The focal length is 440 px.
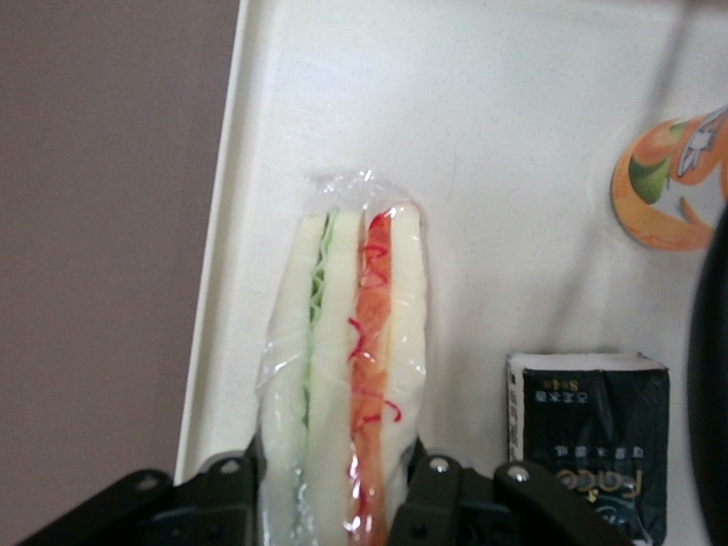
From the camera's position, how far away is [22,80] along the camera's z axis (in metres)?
0.189

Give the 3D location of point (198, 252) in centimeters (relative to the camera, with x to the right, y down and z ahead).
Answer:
(-7.1, -0.9, 19.1)

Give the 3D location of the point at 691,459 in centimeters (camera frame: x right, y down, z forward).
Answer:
(13.9, 7.9, 18.3)

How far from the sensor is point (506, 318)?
0.181 meters

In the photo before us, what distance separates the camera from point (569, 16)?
0.168m

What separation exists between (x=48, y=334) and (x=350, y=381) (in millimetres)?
157

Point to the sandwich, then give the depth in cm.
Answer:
(343,377), 12.6 cm

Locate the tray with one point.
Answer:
(514,170)

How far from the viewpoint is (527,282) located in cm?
17.9

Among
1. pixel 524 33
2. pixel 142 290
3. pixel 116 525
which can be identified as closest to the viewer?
pixel 116 525

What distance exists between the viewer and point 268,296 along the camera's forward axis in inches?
7.38

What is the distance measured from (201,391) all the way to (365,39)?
0.163 m

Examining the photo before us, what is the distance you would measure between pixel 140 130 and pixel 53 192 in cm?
4.8

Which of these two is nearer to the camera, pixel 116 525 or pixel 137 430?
pixel 116 525

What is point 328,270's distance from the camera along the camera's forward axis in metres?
0.151

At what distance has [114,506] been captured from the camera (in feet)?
0.308

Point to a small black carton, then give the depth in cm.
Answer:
[588,428], 15.4 cm

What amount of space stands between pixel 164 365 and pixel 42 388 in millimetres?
60

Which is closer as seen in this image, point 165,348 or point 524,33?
point 524,33

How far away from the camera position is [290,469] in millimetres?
115
